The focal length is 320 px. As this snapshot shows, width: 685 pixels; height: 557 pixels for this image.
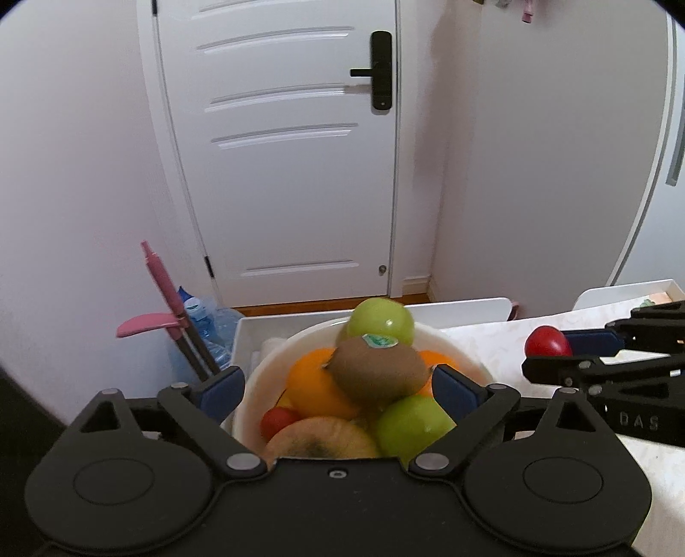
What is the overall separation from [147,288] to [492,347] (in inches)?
35.89

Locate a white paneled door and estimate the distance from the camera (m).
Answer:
(291, 150), 0.961 m

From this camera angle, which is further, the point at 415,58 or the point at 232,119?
the point at 232,119

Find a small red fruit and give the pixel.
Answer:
(278, 422)

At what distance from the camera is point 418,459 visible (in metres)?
0.061

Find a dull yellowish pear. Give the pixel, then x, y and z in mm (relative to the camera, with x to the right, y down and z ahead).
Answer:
[321,441], at (-9, 77, 159)

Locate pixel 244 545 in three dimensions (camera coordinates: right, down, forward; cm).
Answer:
(-1.5, 4.0, 3.8)

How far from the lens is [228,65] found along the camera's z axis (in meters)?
0.742

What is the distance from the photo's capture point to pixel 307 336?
0.856ft

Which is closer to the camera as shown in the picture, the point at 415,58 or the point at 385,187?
the point at 415,58

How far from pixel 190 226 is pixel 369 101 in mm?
774

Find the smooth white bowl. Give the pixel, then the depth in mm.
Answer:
[465, 361], 241 mm

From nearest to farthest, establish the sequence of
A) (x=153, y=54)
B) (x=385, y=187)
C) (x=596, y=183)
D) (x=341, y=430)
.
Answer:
(x=341, y=430) < (x=596, y=183) < (x=153, y=54) < (x=385, y=187)

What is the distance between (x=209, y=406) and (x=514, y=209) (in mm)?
773

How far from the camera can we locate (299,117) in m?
0.888

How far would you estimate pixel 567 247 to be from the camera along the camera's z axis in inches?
19.35

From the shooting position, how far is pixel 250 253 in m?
1.217

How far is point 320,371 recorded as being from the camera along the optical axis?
210 mm

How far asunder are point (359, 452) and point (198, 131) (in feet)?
3.479

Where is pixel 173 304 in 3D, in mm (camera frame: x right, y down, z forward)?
(-213, 8, 373)

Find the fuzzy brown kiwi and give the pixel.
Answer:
(380, 372)

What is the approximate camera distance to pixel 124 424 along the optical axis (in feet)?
0.220
